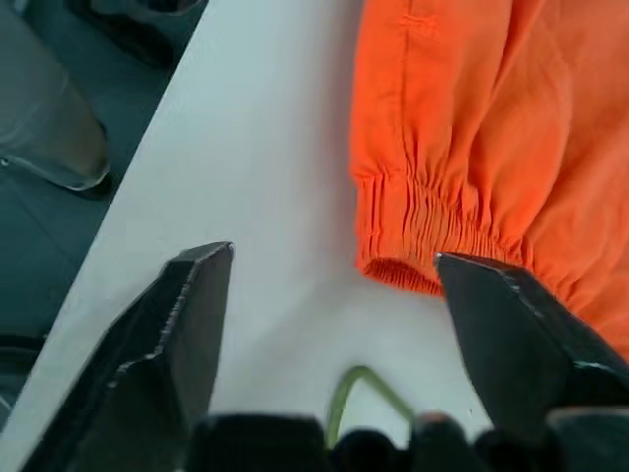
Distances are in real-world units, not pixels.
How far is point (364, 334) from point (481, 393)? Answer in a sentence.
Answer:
In the real scene, point (364, 334) and point (481, 393) are separated by 7.0cm, point to point.
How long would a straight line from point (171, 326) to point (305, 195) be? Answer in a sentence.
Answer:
The distance separating point (171, 326) and point (305, 195) is roughly 8.9cm.
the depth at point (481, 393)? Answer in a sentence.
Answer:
The estimated depth of point (481, 393) from the camera is 7.8cm.
